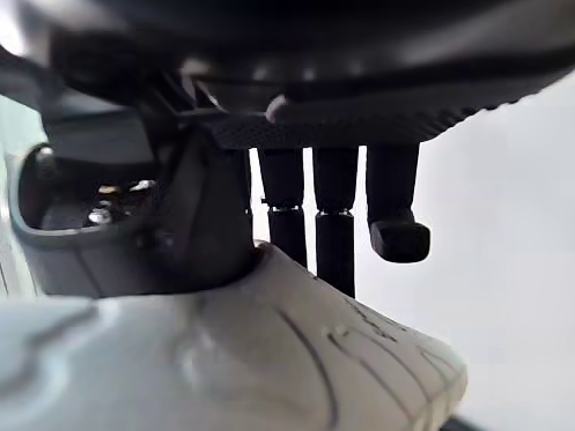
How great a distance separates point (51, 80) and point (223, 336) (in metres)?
0.050

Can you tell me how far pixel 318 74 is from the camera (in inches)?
1.85

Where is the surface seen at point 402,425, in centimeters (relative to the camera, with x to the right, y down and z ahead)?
(2.3, 4.2, 6.6)

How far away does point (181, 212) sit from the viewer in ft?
0.201

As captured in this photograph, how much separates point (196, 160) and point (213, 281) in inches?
0.90

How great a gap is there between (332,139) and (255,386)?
5.6 cm

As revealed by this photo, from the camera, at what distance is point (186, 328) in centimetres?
6.3

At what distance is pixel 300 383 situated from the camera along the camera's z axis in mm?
65

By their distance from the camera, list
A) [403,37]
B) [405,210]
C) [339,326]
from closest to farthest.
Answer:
[403,37]
[339,326]
[405,210]

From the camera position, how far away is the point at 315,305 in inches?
3.39

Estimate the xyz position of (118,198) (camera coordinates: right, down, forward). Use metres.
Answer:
(-0.030, -0.003, 0.062)

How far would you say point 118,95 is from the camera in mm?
55

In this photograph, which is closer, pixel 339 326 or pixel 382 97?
pixel 382 97

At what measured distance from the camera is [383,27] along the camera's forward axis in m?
0.041

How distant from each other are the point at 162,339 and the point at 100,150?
0.034 m

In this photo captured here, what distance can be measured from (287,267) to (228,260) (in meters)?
0.031

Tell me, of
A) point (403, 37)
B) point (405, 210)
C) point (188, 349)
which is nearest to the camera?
point (403, 37)

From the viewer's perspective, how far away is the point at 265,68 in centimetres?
4.7

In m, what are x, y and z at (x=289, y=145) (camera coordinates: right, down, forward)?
(0.001, -0.017, 0.085)

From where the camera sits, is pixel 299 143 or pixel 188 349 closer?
pixel 188 349

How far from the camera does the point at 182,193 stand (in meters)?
0.063

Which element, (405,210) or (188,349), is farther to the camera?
(405,210)
